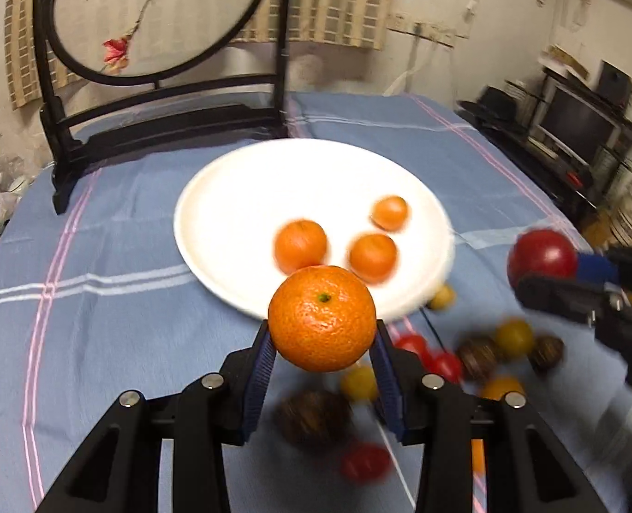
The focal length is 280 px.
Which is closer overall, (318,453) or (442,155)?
(318,453)

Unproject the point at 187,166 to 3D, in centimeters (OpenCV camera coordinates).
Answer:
(-17.3, -12.1, 34.2)

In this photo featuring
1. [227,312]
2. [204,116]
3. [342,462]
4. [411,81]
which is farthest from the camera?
[411,81]

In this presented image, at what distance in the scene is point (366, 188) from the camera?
1.053 feet

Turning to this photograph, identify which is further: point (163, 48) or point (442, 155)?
point (442, 155)

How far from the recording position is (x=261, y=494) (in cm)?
12.4

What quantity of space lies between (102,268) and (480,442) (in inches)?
13.29

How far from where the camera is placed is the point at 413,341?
181mm

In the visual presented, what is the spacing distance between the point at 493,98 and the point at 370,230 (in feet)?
3.792

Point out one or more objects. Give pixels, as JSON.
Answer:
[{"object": "television", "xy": [575, 123]}]

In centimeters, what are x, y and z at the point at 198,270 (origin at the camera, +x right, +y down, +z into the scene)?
(-8.3, 1.0, 18.9)

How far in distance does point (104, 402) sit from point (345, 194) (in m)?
0.308

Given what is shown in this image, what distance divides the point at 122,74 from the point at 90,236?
21.2 centimetres

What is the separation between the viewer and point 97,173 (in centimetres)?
31.9

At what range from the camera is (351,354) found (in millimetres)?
98

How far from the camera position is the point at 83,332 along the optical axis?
0.567 ft

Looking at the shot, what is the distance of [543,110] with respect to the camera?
3.238 feet

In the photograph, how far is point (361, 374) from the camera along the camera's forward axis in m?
0.166
